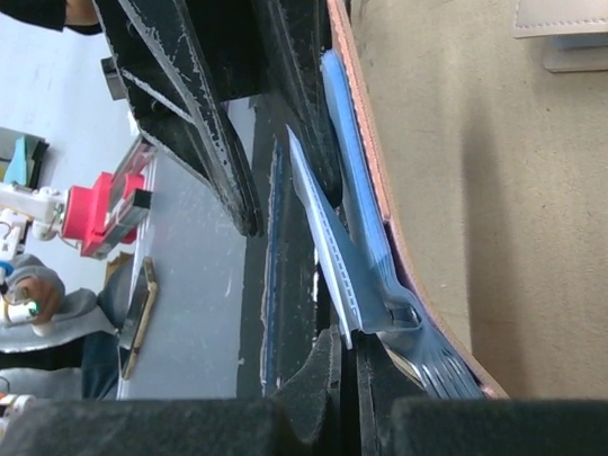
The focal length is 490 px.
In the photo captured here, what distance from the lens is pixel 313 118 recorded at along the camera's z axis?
0.498ft

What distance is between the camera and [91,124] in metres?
2.771

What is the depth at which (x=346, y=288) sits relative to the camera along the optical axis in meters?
0.125

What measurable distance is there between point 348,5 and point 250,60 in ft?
0.602

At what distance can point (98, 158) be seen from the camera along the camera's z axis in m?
2.726

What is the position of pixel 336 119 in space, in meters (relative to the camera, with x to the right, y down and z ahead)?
(0.010, -0.032, 0.144)

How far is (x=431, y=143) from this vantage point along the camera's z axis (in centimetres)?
25.0

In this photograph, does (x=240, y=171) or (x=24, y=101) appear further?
(x=24, y=101)

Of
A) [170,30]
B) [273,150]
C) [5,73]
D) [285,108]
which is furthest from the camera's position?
[5,73]

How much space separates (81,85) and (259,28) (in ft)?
9.787

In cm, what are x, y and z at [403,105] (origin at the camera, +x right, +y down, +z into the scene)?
(5.8, -7.1, 27.7)

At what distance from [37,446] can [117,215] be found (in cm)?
92.3

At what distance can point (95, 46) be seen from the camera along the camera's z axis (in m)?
2.925

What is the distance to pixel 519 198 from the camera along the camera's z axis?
0.195 meters

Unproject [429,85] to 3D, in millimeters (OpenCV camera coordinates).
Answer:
(68, -77, 259)

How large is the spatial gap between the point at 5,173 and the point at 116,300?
190.9cm

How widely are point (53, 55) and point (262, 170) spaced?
2.876m

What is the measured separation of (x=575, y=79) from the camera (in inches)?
7.09

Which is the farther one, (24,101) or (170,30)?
(24,101)

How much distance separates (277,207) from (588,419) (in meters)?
0.366

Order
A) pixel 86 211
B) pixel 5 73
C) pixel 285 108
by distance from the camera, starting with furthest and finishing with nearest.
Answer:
pixel 5 73 → pixel 86 211 → pixel 285 108

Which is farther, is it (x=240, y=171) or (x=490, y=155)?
(x=490, y=155)

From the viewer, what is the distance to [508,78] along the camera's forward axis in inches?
8.30
